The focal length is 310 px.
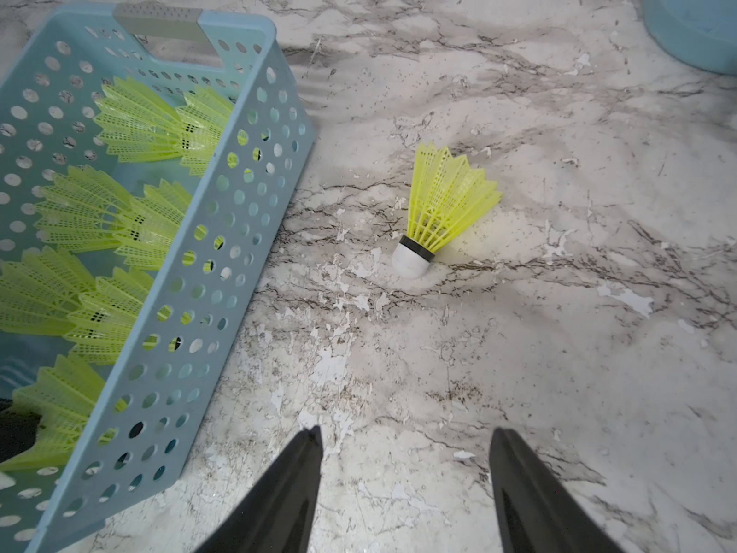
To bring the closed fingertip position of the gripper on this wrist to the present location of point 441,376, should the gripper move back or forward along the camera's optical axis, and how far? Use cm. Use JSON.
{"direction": "forward", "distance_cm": 10.5}

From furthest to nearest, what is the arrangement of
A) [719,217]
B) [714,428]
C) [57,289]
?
[57,289] > [719,217] > [714,428]

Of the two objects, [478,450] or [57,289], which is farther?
[57,289]

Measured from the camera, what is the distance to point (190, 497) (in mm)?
217

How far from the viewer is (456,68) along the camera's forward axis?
0.867ft

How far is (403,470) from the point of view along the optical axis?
19.0 centimetres

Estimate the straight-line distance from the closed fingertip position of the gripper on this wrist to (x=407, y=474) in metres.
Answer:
0.114

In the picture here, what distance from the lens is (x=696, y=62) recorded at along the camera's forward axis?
20.9cm

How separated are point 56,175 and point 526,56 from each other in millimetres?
373

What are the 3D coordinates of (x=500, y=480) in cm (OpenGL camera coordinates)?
(3.8, -5.5, -8.6)

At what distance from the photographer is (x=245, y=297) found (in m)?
0.233

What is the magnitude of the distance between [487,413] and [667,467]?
0.098m

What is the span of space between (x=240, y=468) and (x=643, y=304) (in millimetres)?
280

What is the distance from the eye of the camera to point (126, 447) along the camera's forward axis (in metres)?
0.171

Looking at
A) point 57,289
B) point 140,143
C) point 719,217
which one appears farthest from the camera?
point 140,143

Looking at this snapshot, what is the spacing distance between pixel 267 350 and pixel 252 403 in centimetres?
3.5

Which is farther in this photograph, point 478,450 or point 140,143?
point 140,143

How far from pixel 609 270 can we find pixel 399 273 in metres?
0.139

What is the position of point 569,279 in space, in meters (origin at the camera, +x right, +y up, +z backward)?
(0.135, -0.002, -0.196)

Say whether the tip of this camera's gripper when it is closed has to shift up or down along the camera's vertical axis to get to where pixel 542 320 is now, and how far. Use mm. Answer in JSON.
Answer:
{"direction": "up", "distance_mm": 23}

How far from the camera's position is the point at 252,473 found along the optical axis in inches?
8.35

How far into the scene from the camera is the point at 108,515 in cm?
17.3

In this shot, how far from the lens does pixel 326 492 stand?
0.649 feet

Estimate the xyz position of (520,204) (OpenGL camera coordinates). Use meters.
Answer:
(0.112, 0.049, -0.218)

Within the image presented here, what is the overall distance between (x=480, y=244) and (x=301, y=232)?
0.456ft

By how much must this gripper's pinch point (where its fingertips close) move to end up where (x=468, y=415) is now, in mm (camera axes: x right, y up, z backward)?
(54, -31, -95)
